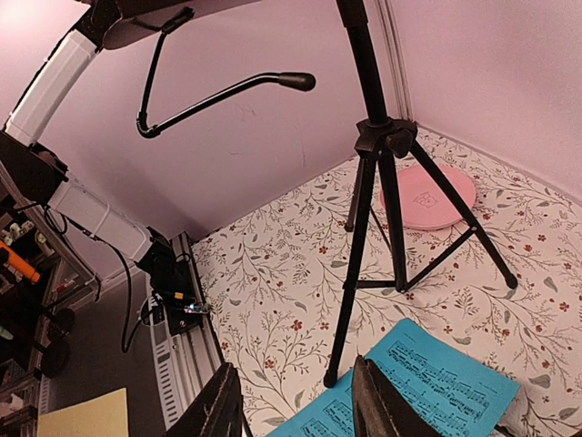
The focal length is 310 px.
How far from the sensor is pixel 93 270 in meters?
0.71

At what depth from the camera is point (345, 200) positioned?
0.68 metres

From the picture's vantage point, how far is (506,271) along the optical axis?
365 millimetres

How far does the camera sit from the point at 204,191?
2.507ft

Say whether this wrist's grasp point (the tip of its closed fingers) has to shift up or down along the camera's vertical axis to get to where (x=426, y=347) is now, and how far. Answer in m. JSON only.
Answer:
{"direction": "down", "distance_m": 0.128}

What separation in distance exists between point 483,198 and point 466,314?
268 millimetres

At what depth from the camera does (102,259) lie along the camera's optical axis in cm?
71.4

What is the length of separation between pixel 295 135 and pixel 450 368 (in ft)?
2.11

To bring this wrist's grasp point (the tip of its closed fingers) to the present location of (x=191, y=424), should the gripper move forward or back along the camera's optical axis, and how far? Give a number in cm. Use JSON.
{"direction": "back", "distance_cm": 3.5}

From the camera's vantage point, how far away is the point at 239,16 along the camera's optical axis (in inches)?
23.02

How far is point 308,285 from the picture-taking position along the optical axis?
532mm

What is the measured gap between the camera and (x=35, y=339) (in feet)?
2.07

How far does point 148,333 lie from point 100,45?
525 mm

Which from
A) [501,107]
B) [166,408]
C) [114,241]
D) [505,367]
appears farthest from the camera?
[501,107]

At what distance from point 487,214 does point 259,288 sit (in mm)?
455

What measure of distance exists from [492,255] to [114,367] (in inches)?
27.12

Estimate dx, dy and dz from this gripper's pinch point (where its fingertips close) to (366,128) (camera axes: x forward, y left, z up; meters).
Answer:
(0.193, -0.070, 0.137)

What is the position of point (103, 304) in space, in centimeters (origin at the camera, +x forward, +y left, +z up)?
(66.2, 47.7, -22.2)

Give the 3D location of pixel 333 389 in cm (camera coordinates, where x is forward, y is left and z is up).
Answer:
(37.4, -5.6, -23.4)

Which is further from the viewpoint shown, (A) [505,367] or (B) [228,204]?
(B) [228,204]

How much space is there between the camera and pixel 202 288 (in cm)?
60.9

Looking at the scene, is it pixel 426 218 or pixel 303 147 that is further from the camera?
pixel 303 147

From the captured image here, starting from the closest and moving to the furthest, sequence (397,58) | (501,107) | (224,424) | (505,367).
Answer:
(224,424)
(505,367)
(501,107)
(397,58)

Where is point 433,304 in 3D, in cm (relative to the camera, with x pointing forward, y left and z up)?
(42.2, -21.3, -13.3)

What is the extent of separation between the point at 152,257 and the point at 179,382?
0.738ft

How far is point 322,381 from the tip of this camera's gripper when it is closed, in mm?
347
